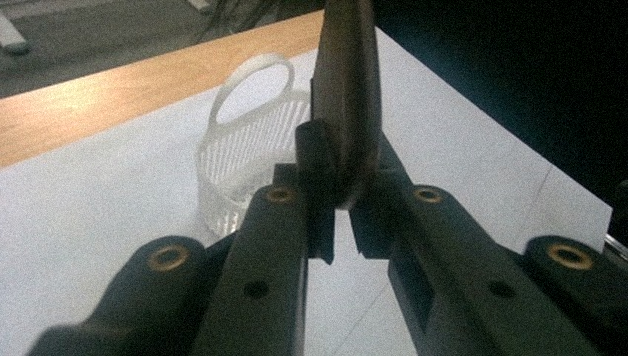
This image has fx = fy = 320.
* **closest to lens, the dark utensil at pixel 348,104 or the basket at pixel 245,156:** The dark utensil.
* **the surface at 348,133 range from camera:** 7.7 cm.
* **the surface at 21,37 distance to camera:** 114.9 cm.
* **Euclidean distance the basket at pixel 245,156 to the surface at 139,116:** 14.2 cm.
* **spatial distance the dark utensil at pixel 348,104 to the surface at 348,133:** 0.7 cm.
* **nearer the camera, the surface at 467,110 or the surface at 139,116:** The surface at 139,116.
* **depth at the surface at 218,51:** 46.1 cm.
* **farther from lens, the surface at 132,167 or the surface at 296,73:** The surface at 296,73.
